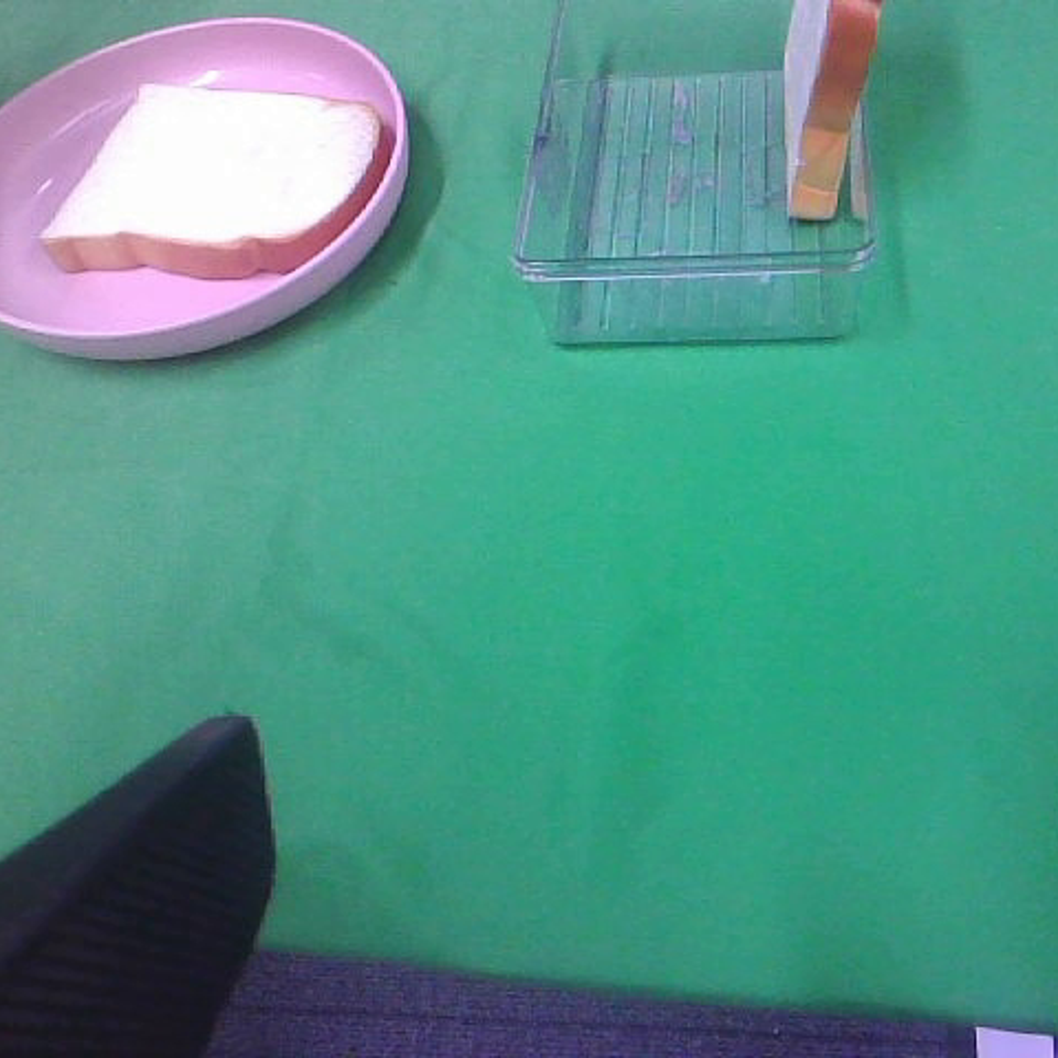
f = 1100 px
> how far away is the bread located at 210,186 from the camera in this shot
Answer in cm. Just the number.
46.1
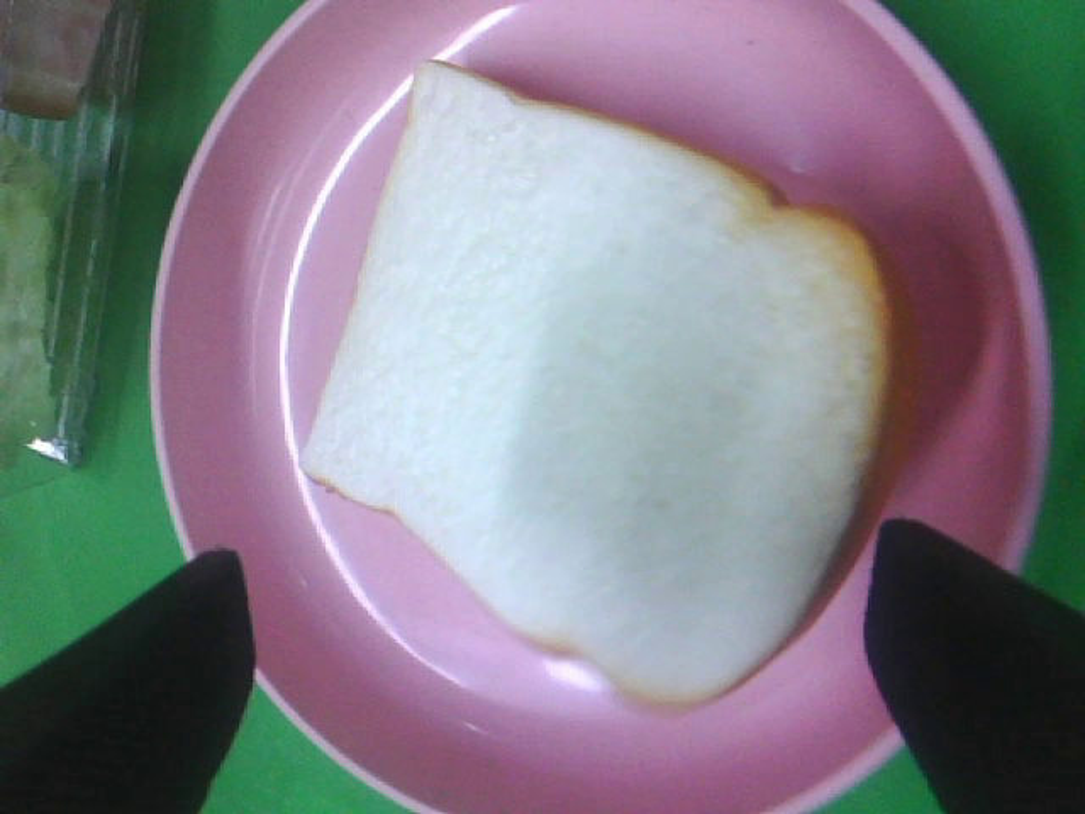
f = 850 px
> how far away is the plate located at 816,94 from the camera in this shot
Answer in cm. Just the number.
17.2
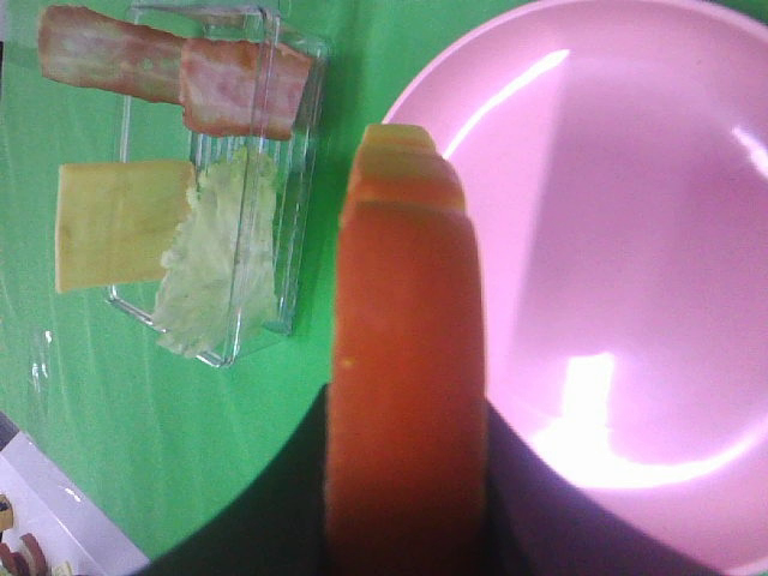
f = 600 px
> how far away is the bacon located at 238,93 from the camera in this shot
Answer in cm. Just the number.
26.7
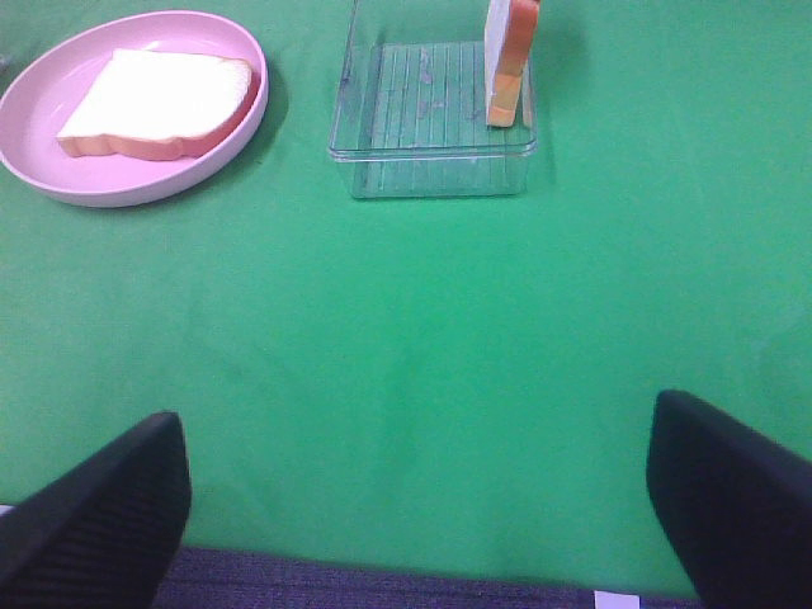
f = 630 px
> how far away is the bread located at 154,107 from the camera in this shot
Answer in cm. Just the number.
46.2
